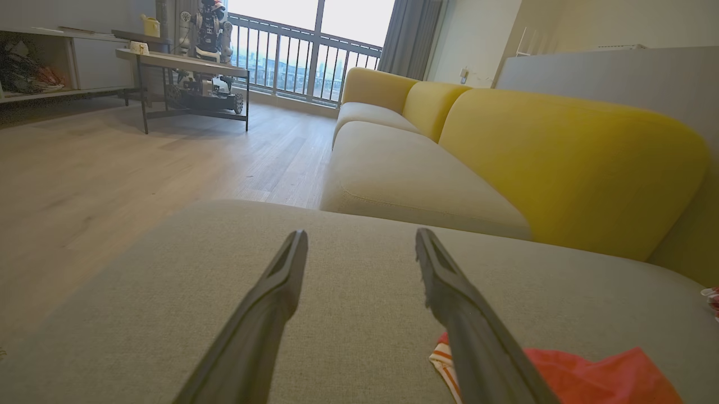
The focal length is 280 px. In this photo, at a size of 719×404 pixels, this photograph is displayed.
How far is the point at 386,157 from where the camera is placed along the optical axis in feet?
3.144

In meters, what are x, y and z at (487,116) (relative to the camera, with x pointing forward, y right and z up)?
(1.160, 0.552, 0.328)

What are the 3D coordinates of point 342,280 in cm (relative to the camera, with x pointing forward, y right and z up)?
(31.5, -1.8, -10.1)

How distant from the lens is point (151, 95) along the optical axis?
94.72 inches

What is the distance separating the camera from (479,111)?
48.78 inches

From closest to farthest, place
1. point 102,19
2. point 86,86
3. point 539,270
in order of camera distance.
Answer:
point 539,270
point 86,86
point 102,19

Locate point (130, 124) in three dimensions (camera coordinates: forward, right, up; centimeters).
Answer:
(182.2, -155.9, 46.9)

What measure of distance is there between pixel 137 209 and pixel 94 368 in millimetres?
1045

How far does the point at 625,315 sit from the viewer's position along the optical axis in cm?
34.7

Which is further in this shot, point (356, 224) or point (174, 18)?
point (174, 18)

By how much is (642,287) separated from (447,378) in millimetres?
451

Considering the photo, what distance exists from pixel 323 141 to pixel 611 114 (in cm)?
198.0

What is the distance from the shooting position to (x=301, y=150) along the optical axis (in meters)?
2.022

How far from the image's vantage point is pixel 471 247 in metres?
0.443

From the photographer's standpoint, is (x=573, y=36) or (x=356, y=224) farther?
(x=573, y=36)

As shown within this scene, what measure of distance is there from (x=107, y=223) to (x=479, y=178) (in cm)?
132.9

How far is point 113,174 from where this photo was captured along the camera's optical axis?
1192 mm

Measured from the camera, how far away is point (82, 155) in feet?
4.217

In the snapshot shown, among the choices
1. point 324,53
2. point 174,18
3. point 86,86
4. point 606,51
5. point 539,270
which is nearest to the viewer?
point 539,270

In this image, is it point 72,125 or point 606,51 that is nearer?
point 606,51

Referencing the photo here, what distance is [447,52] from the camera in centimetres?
267.6

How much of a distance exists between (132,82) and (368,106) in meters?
1.948

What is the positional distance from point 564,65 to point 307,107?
9.542 feet
